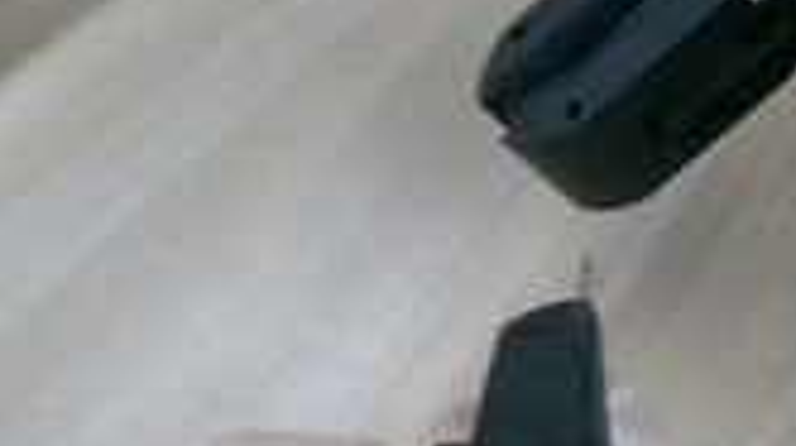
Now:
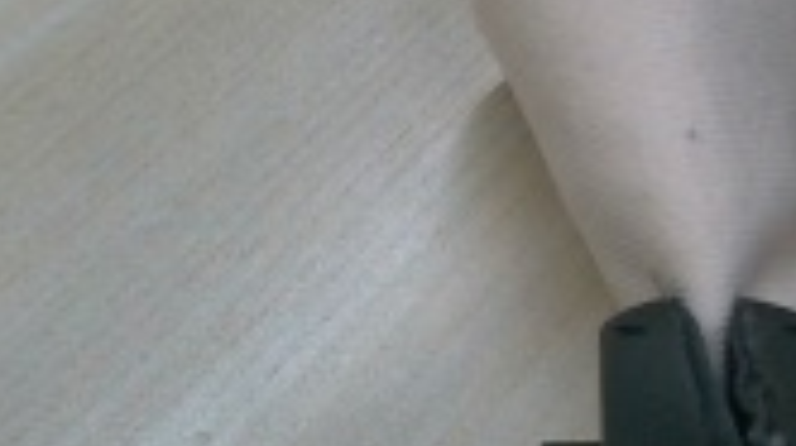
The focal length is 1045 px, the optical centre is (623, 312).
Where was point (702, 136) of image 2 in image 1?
out of view
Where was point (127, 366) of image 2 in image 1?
out of view
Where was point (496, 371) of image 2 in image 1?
out of view
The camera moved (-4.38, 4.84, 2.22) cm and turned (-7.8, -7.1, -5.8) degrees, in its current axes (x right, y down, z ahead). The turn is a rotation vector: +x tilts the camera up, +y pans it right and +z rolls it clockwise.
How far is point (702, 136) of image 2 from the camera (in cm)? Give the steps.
Match in image 1: out of view, so can't triangulate
Depth ≈ 10.1 cm
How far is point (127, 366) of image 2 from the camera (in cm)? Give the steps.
Match in image 1: out of view, so can't triangulate
Depth ≈ 11.6 cm
